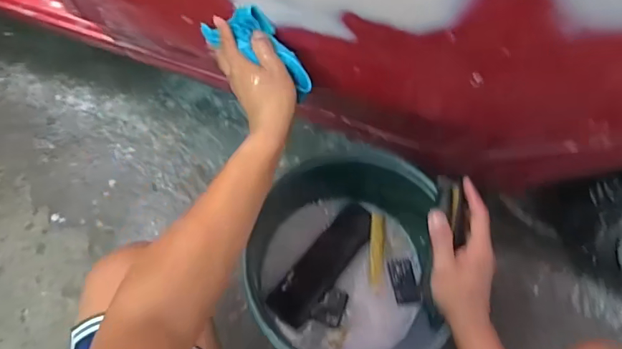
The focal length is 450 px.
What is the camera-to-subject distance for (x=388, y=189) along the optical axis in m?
0.905

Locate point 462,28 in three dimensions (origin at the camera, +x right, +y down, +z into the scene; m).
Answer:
(0.155, -0.150, 0.462)

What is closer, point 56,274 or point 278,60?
point 278,60

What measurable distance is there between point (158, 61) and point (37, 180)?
1.389 feet

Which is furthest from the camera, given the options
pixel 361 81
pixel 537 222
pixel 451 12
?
pixel 537 222

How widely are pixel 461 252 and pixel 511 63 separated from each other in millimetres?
224

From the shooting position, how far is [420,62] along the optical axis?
0.531 m

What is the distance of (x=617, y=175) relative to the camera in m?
0.644

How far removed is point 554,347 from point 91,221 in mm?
977

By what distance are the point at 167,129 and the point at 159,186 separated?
142 mm

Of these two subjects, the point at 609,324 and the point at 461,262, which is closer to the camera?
the point at 461,262

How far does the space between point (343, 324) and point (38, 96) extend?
86.4cm

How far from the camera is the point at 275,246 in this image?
30.34 inches

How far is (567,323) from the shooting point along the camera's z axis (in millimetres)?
933

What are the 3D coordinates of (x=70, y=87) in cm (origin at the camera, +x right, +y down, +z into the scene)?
(-56.3, -20.4, 105.9)

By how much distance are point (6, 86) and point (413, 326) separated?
103.0cm

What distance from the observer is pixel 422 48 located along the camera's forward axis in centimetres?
50.7

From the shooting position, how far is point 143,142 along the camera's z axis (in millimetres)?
1007

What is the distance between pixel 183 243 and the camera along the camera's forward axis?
421mm

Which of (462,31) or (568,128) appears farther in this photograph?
(568,128)

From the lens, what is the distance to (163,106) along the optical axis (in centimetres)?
105.5

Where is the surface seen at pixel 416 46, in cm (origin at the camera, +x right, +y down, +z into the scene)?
(11.9, -14.4, 50.8)

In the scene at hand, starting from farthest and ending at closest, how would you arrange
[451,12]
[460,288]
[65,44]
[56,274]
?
[65,44] → [56,274] → [460,288] → [451,12]
